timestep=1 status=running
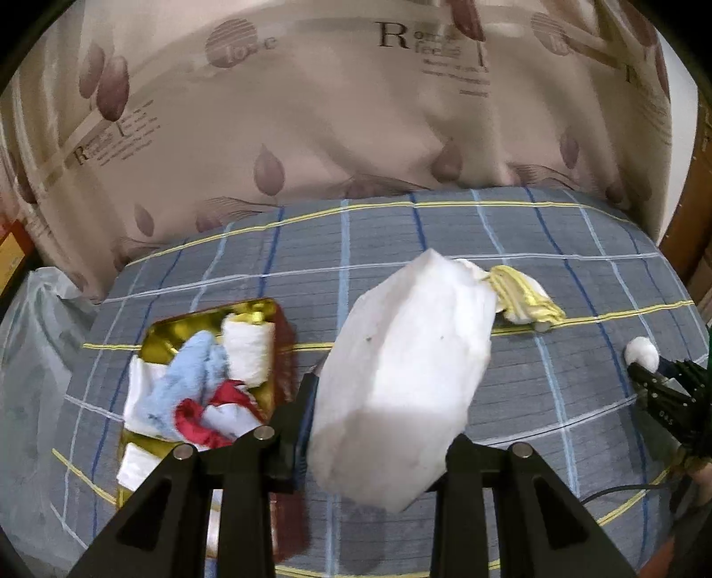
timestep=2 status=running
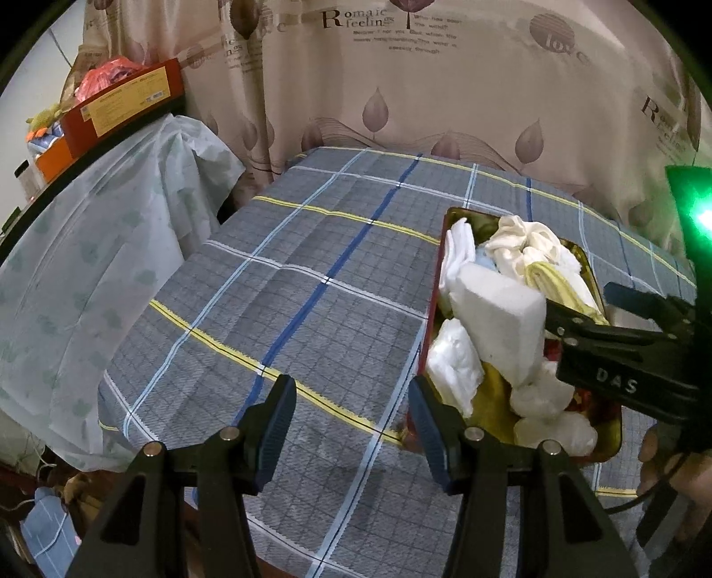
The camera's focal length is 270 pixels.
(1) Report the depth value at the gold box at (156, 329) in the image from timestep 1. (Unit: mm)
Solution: 260 mm
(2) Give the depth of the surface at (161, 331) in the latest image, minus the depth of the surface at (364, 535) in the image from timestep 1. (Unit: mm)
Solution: 87 mm
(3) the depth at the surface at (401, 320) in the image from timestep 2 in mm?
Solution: 238 mm
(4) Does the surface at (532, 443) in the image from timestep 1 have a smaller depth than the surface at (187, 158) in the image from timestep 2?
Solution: yes
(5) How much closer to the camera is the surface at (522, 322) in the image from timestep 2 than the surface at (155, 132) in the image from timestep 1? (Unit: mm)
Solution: 152 mm
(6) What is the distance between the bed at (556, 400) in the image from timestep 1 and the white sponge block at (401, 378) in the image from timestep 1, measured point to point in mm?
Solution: 224 mm
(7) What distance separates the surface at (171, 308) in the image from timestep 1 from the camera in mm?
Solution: 337 mm
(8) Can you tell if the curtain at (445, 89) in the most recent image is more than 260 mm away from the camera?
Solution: yes
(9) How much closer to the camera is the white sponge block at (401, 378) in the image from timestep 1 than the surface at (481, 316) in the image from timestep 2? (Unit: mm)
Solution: 96 mm
